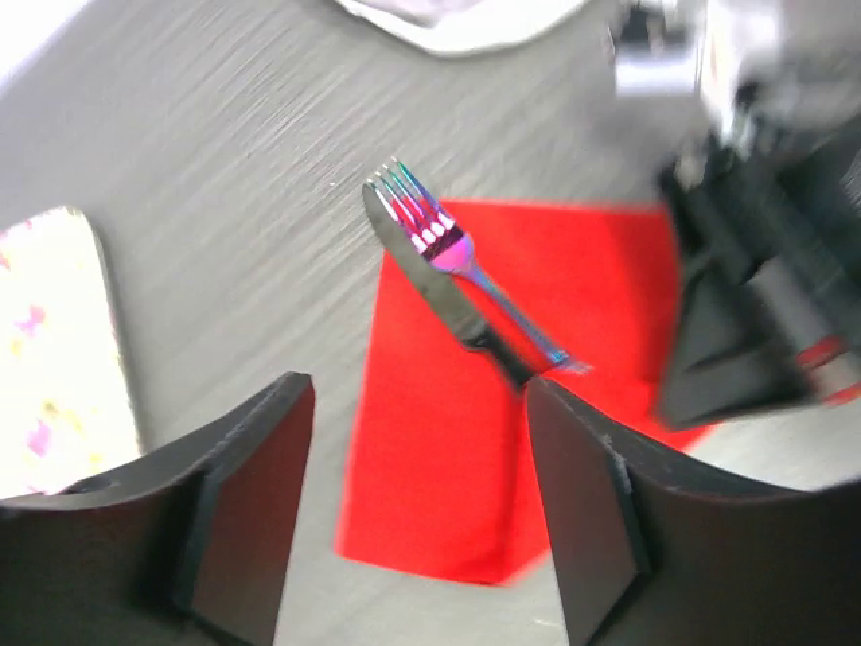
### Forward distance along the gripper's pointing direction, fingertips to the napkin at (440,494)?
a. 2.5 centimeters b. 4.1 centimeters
a

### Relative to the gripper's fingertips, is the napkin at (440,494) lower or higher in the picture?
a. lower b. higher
a

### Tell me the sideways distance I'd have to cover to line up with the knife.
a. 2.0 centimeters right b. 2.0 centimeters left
a

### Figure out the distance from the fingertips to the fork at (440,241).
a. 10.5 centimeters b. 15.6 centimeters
b

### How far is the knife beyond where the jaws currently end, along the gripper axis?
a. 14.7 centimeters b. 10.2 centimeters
b

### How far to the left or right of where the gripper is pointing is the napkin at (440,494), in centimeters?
0.8 centimeters right

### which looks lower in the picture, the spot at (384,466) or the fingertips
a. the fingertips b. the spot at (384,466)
b

